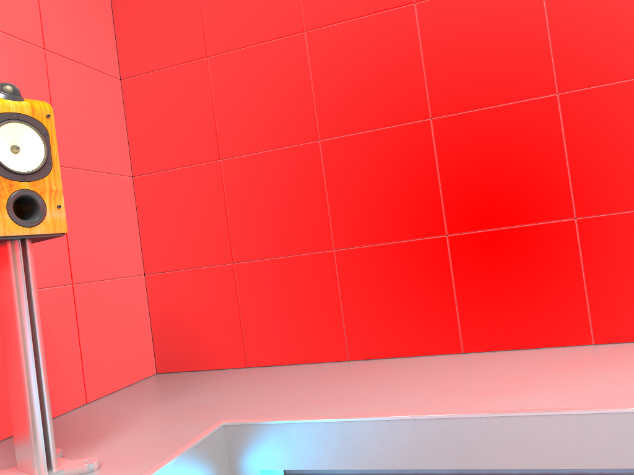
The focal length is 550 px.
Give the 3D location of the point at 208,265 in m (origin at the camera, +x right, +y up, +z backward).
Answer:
(-0.53, -0.14, -2.65)

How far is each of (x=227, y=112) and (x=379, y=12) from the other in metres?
0.83

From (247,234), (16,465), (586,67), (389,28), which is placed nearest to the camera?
(16,465)

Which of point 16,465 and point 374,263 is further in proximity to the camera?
point 374,263

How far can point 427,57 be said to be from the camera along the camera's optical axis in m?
2.32

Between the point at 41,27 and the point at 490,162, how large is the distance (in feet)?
6.45

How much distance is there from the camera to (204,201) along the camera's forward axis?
266cm

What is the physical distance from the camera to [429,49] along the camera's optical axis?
232 cm

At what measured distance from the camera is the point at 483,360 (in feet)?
6.98

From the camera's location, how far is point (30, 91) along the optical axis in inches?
87.0

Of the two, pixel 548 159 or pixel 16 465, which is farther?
pixel 548 159

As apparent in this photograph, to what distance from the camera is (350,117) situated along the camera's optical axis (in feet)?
7.97

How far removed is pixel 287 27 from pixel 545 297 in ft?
5.33

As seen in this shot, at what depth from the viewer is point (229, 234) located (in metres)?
2.62

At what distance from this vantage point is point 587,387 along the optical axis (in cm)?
163

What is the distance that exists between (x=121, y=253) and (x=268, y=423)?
1300 millimetres

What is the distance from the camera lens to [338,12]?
8.01 ft

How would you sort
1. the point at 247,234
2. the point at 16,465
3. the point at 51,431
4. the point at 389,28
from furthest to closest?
the point at 247,234 > the point at 389,28 > the point at 16,465 > the point at 51,431

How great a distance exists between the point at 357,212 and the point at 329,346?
617mm

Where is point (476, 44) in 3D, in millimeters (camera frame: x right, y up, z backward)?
(657, 795, -2264)

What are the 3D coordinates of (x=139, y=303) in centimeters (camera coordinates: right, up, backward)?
(-87, -33, -269)

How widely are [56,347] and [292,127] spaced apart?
4.45ft

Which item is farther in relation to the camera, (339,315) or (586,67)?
(339,315)
